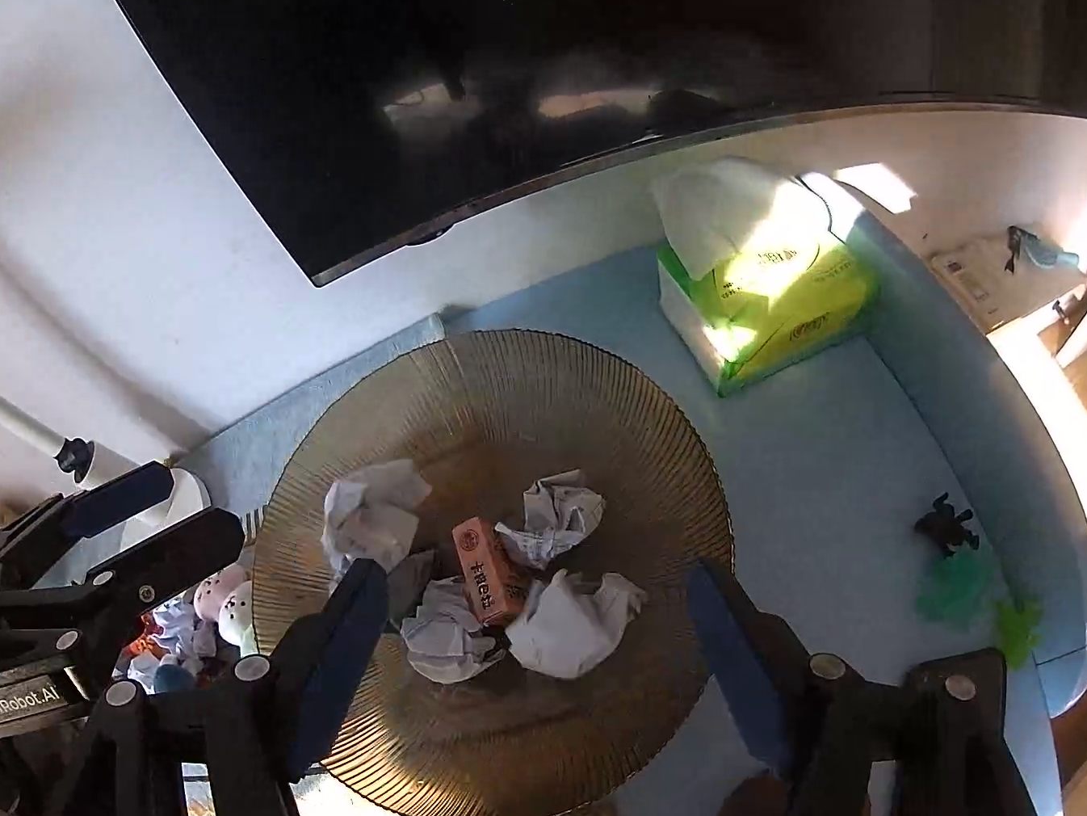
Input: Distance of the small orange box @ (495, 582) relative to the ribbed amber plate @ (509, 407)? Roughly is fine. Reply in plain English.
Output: A string stretched from the ribbed amber plate @ (509, 407) to the small orange box @ (495, 582) would measure 11 centimetres.
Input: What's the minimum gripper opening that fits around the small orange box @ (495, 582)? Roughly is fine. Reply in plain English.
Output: The small orange box @ (495, 582) is approximately 3 centimetres in width.
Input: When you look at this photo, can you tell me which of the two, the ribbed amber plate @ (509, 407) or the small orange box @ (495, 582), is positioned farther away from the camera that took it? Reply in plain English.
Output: As for the ribbed amber plate @ (509, 407) and the small orange box @ (495, 582), the farther away is the ribbed amber plate.
